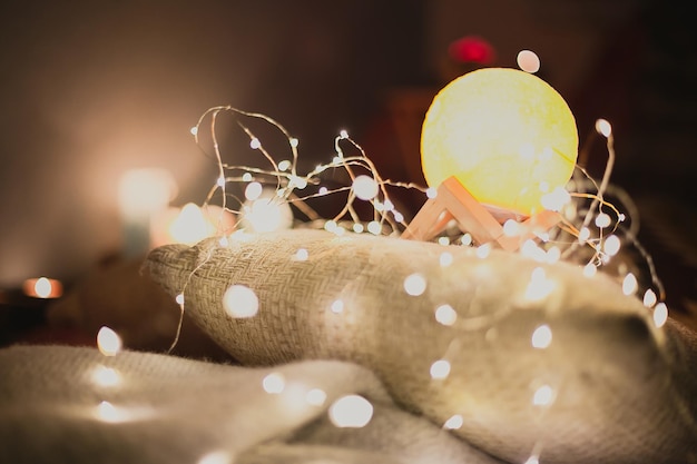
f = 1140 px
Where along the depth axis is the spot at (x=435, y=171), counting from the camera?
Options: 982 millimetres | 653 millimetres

982 millimetres

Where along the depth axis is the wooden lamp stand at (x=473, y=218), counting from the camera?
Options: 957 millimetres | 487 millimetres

957 millimetres

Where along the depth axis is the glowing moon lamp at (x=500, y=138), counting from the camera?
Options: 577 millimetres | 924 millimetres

924 millimetres

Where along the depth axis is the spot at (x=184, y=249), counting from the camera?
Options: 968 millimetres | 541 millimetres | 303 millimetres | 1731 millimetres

968 millimetres

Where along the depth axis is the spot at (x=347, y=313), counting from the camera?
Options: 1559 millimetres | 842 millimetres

842 millimetres

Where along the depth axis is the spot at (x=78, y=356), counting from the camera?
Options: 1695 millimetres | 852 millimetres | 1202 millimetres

852 millimetres

